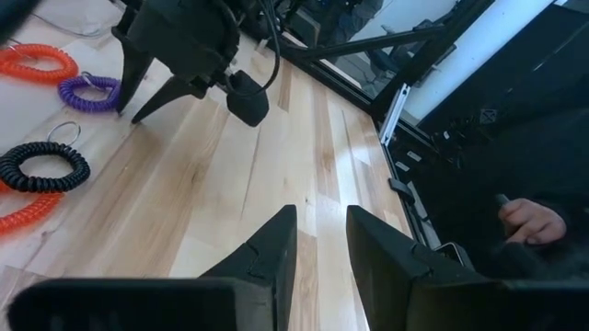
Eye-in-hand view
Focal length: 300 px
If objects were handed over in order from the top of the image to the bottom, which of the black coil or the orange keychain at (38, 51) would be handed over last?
the black coil
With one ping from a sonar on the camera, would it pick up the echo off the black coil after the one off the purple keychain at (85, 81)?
no
